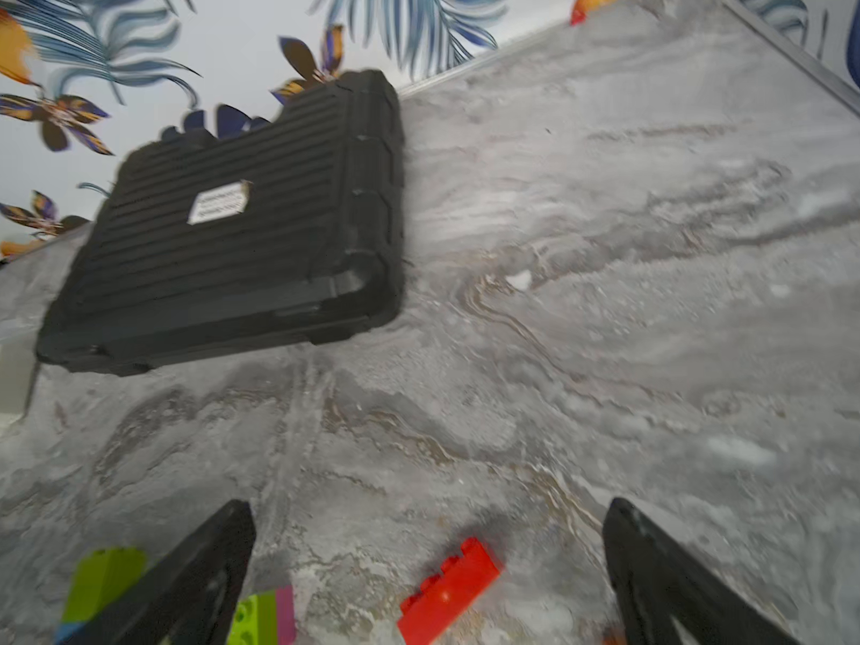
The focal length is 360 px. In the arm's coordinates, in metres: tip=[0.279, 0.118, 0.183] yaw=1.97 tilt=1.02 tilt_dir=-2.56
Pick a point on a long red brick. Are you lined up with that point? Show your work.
Long red brick: at (449, 592)
Going straight down, the gripper lands at: (506, 536)
Error right in the picture ≈ -0.032 m
Error up in the picture ≈ -0.027 m
Picture right, in the arm's axes = (cos(yaw), sin(yaw)) = (cos(1.97), sin(1.97)) = (-0.389, 0.921)
Picture up, in the arm's axes = (-sin(yaw), cos(yaw)) = (-0.921, -0.389)
Move = error right * picture right + error up * picture up = -0.032 * (-0.389, 0.921) + (-0.027) * (-0.921, -0.389) = (0.037, -0.019) m
Goal = tip + move = (0.279, 0.118) + (0.037, -0.019) = (0.316, 0.099) m
Distance to move = sqrt(0.037^2 + (-0.019)^2) = 0.042 m
Lined up (within 0.02 m)? 0.042 >= 0.02, so no
